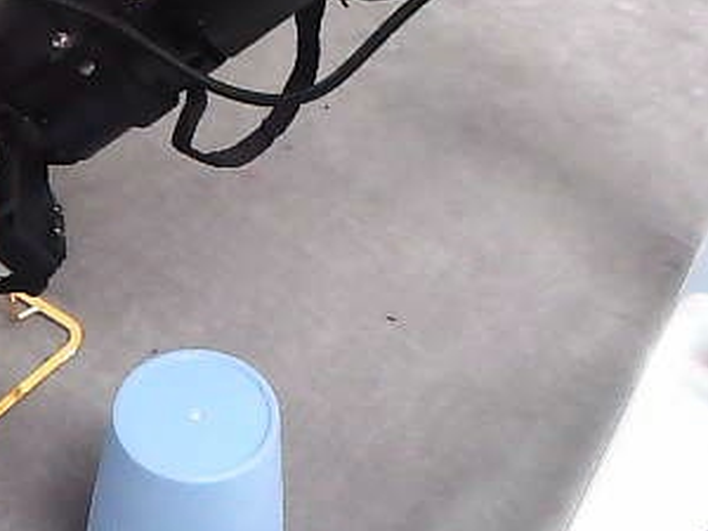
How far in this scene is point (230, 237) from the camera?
2.002ft

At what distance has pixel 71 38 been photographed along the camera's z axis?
13.07 inches

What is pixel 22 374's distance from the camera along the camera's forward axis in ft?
1.69

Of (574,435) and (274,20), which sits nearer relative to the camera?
(274,20)

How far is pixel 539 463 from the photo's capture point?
0.53m

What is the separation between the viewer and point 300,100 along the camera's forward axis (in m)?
0.39

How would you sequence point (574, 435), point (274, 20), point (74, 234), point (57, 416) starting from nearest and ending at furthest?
point (274, 20)
point (57, 416)
point (574, 435)
point (74, 234)

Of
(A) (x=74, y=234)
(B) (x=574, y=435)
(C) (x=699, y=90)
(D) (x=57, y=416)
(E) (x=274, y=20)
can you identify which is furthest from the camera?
(C) (x=699, y=90)

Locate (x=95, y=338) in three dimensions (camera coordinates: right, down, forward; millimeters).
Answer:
(-132, 37, 540)

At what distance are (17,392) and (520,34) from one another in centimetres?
48.0

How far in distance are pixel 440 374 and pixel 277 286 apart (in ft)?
0.34

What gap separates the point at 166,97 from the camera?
357mm

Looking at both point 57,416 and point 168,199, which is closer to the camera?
point 57,416

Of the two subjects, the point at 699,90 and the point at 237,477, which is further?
the point at 699,90

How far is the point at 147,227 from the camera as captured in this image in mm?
604

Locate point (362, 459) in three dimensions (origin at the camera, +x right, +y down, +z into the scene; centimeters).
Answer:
(0.4, 9.3, 51.3)

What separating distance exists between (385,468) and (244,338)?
104mm

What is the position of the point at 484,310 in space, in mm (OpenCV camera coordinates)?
(73, 25, 599)

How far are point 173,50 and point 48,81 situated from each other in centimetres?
4.1

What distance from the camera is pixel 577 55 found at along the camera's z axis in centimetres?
80.5

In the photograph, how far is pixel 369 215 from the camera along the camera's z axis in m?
0.64

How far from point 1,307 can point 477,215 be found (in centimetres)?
28.6

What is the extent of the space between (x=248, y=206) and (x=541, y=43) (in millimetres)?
296
